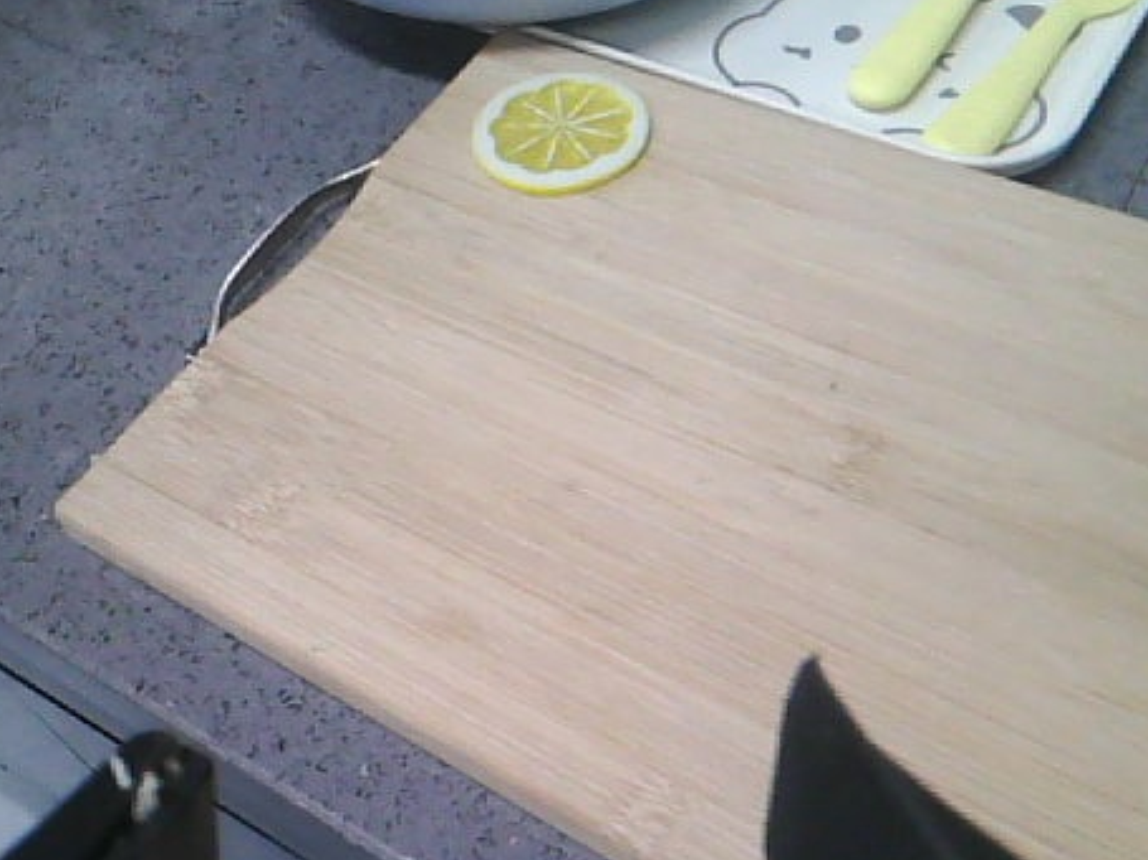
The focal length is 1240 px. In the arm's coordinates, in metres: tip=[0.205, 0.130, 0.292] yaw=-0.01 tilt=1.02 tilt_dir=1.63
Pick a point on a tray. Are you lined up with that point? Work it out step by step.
Tray: pixel (773, 29)
Where the gripper would land, going straight down: below the picture
Error right in the picture ≈ 0.091 m
Error up in the picture ≈ 0.360 m
Picture right, in the arm's axes = (cos(yaw), sin(yaw)) = (cos(-0.01), sin(-0.01)) = (1.000, -0.010)
Picture up, in the arm's axes = (-sin(yaw), cos(yaw)) = (0.010, 1.000)
Move = error right × picture right + error up × picture up = 0.091 × (1.000, -0.010) + 0.360 × (0.010, 1.000) = (0.095, 0.359) m
New position = tip + move = (0.205, 0.130) + (0.095, 0.359) = (0.300, 0.489) m
Length of the move = √(0.095² + 0.359²) = 0.371 m
Lined up (within 0.02 m)? 0.371 ≥ 0.02, so no
